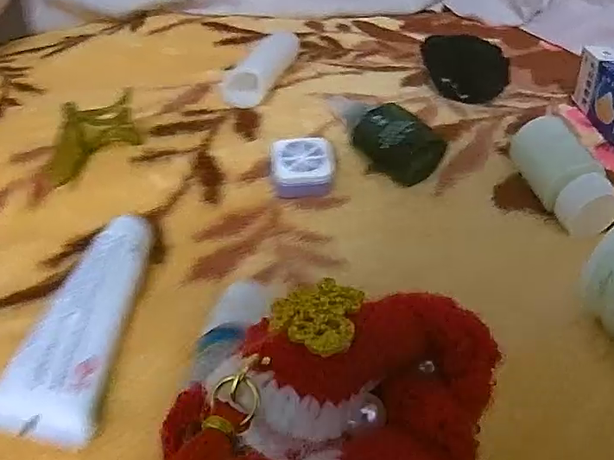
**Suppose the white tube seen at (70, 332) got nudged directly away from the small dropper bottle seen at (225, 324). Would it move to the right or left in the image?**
Left.

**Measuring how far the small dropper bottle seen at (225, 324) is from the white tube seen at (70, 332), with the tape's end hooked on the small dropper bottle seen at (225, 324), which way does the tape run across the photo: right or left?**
Left.

